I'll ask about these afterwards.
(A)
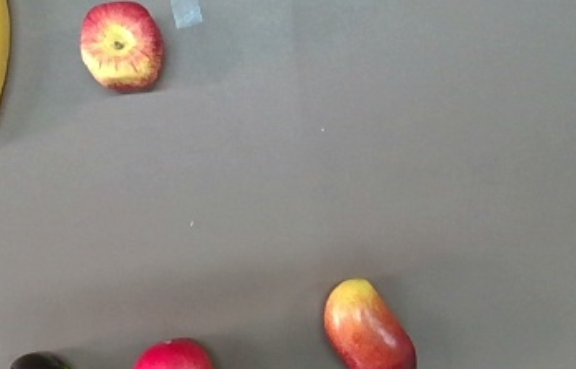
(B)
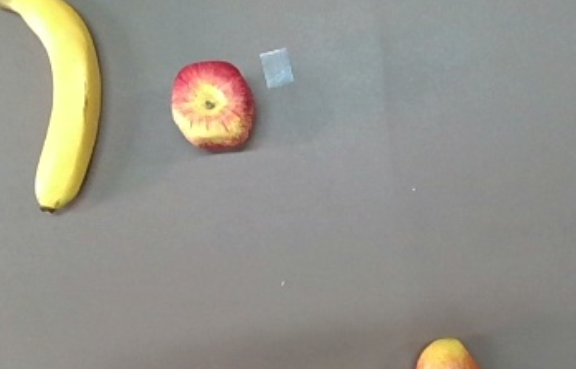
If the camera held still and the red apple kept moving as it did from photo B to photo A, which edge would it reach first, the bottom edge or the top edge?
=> the top edge
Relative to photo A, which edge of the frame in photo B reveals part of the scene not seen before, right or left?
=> left
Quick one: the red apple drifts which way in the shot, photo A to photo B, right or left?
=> right
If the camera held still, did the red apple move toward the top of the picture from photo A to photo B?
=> no
